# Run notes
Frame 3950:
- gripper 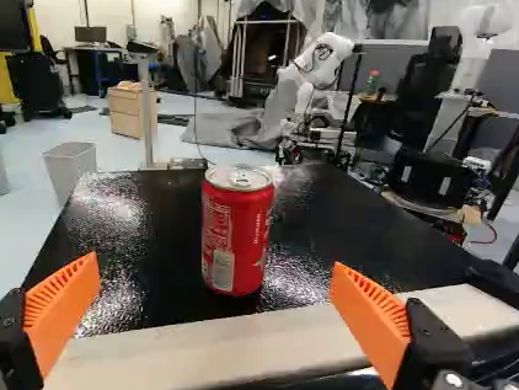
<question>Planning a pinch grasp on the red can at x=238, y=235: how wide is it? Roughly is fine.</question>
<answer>around 5 cm</answer>
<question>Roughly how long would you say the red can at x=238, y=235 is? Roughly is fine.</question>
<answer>around 11 cm</answer>
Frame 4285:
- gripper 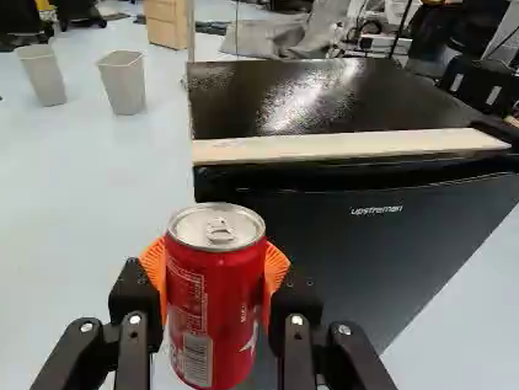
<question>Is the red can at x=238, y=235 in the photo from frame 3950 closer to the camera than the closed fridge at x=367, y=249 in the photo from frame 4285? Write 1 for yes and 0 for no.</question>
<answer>1</answer>
